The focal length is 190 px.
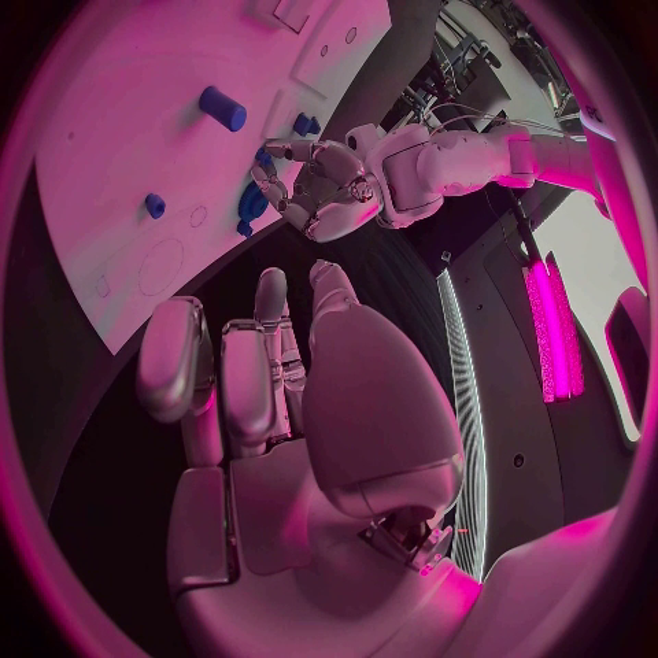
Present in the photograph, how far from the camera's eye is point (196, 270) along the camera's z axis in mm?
227

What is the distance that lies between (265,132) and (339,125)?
0.241 metres

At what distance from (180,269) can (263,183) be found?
0.450 ft

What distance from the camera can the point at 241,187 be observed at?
0.664 ft

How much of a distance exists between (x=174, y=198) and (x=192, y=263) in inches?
3.95

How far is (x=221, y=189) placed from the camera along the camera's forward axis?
0.172 meters

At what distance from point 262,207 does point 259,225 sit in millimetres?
94

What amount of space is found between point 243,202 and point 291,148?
94 millimetres

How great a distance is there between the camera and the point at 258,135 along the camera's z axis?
0.159 m

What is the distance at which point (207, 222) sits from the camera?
18.8 centimetres

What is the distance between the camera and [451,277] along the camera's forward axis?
110.50 inches

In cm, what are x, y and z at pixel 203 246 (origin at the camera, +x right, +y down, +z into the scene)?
(-16.1, -8.8, 20.8)

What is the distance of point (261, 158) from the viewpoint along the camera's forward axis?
18.3 cm

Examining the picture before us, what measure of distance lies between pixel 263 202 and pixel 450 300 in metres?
3.278

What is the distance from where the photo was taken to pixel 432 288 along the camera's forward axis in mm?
2692

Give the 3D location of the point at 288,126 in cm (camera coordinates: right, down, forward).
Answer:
(-4.6, -20.8, 18.2)

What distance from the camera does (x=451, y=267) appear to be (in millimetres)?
2874

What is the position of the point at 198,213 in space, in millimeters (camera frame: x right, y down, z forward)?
(-139, -102, 162)
